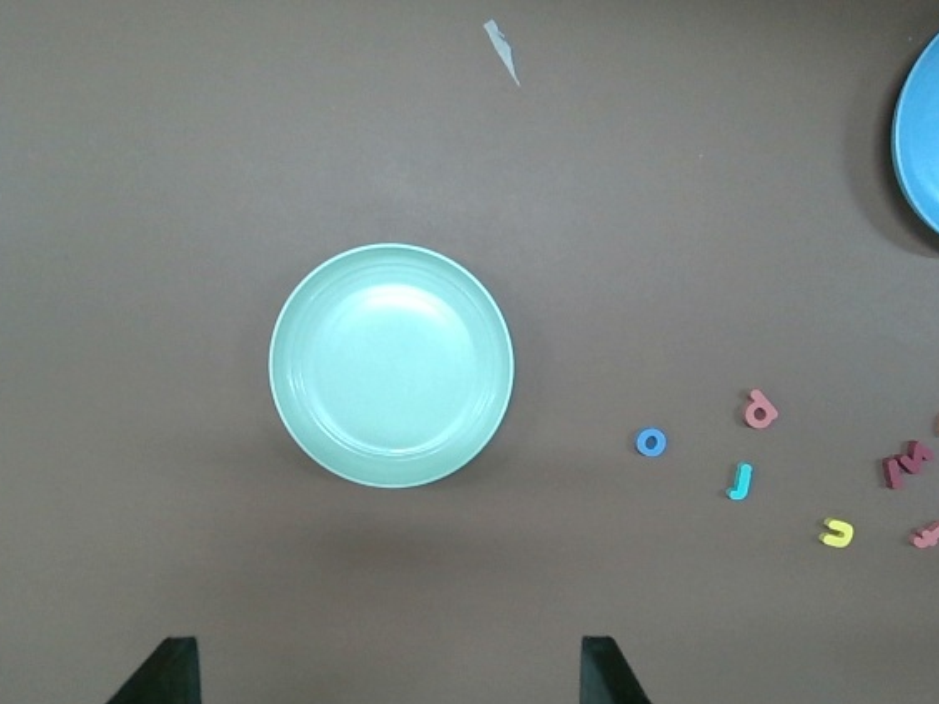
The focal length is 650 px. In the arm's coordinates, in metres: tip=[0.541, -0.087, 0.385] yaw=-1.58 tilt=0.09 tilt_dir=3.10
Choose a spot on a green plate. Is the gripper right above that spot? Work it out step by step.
Green plate: pixel (390, 365)
Where the gripper would land: (421, 400)
Offset right in the image ≈ -0.025 m
Offset up in the image ≈ 0.030 m
Image right, in the arm's axes = (cos(yaw), sin(yaw)) = (cos(-1.58), sin(-1.58)) = (-0.009, -1.000)
Image up, in the arm's axes = (-sin(yaw), cos(yaw)) = (1.000, -0.009)
Move = offset right * image right + offset up * image up = -0.025 * (-0.009, -1.000) + 0.030 * (1.000, -0.009) = (0.030, 0.025) m
Goal = tip + move = (0.541, -0.087) + (0.030, 0.025) = (0.571, -0.062) m
Length of the move = sqrt(0.030^2 + 0.025^2) = 0.039 m
Lined up (within 0.02 m)? 0.039 >= 0.02, so no
